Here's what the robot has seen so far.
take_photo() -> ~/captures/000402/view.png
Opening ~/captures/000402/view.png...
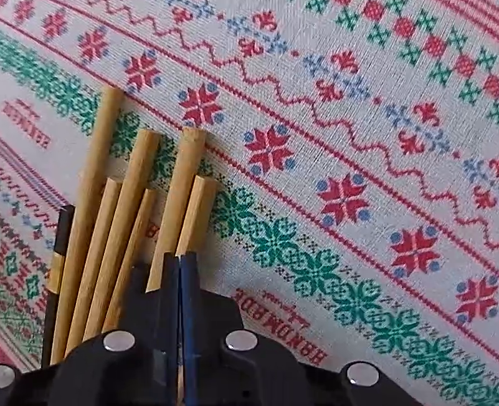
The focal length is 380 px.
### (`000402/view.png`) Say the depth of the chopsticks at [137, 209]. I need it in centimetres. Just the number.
13.9

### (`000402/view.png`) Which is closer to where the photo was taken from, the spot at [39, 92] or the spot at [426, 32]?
spot at [426, 32]

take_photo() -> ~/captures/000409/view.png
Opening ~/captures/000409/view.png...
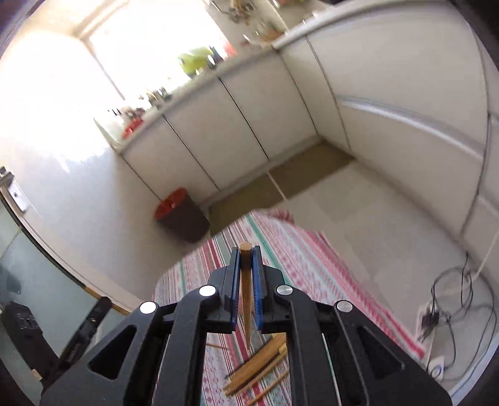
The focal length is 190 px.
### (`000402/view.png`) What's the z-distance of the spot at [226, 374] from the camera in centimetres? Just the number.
7.8

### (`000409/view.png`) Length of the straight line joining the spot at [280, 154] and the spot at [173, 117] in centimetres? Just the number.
75.5

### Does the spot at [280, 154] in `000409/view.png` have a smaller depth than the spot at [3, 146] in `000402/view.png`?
No.

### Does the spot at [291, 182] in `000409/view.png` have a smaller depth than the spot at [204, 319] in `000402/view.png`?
No.

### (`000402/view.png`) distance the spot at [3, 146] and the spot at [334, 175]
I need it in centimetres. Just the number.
15.8

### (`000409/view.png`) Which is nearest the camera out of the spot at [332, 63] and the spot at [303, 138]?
spot at [332, 63]

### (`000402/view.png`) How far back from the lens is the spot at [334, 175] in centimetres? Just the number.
11.9

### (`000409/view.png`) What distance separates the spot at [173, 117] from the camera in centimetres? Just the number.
101.5

